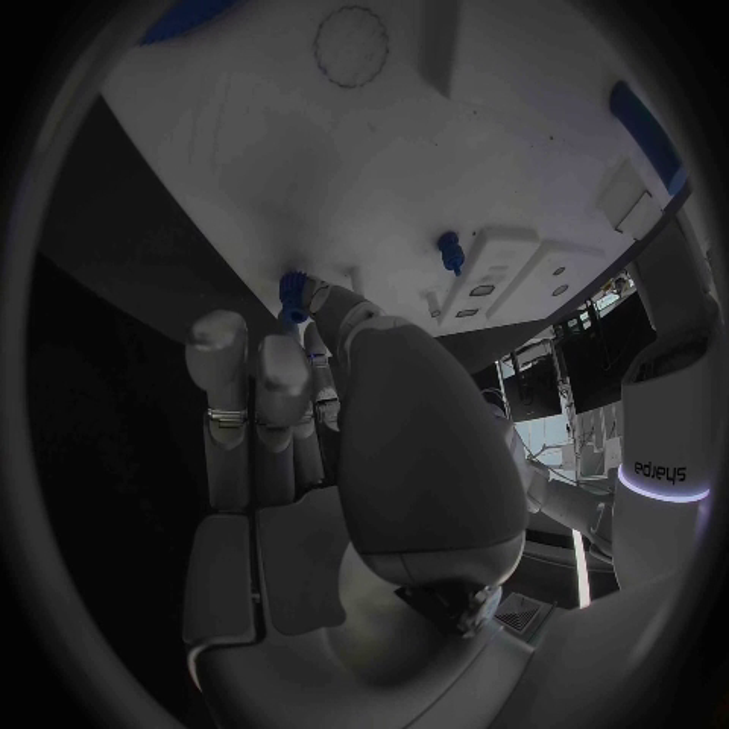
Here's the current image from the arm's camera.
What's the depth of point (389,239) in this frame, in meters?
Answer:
0.113 meters.
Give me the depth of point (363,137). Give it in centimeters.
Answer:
6.1 centimeters.
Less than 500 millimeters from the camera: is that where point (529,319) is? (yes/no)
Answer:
Yes.
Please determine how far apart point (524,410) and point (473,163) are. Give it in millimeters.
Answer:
1828 millimeters.
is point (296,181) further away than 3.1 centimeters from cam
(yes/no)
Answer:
Yes.
